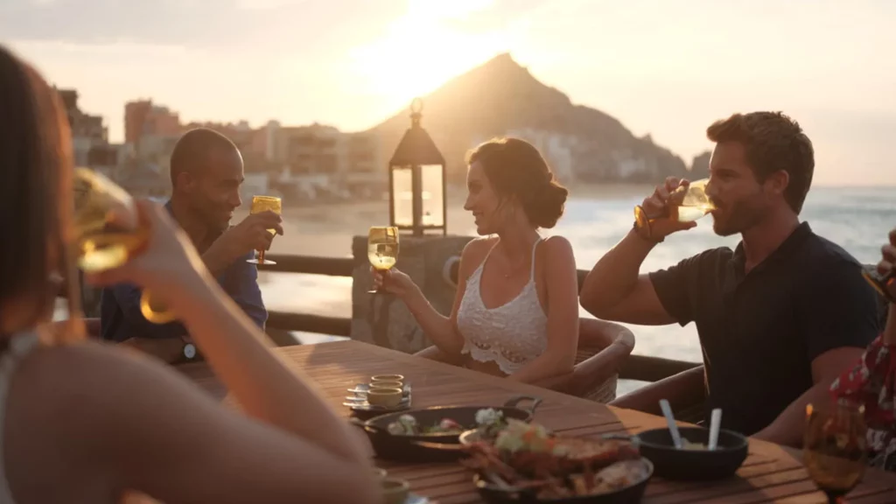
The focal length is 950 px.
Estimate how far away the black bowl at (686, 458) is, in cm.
180.0
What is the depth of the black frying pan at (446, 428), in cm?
200.6
